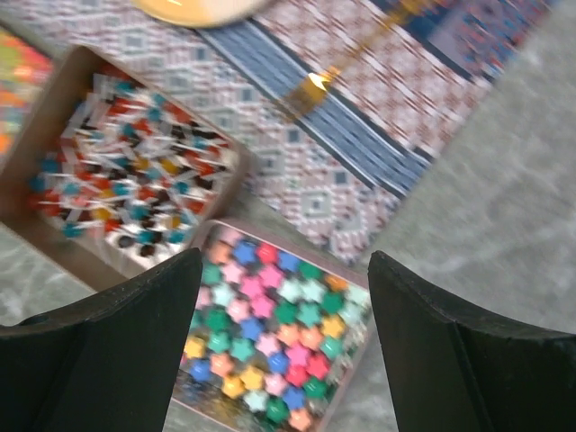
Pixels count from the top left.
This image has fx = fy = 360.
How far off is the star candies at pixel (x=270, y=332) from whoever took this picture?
35.0cm

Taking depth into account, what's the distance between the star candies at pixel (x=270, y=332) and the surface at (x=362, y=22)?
31.4cm

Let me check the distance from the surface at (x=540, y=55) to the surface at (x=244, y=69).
28.0cm

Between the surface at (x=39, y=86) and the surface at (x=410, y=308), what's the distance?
42.3cm

